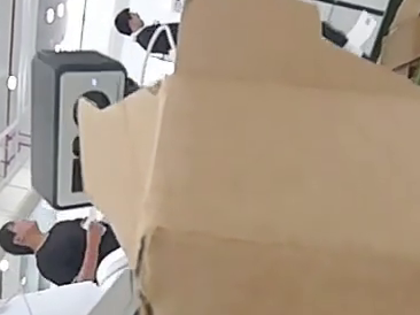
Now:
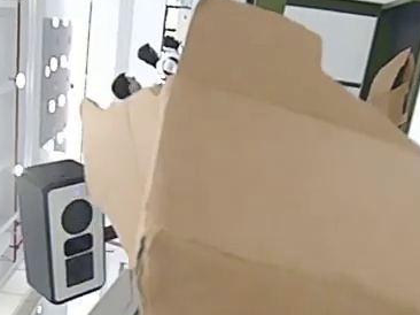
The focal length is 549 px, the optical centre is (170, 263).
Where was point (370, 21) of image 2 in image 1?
out of view
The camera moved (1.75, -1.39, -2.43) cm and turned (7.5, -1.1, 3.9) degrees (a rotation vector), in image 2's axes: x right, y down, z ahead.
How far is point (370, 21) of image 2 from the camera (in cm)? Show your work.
Match in image 1: out of view, so can't triangulate
Depth by eye ≈ 110.2 cm
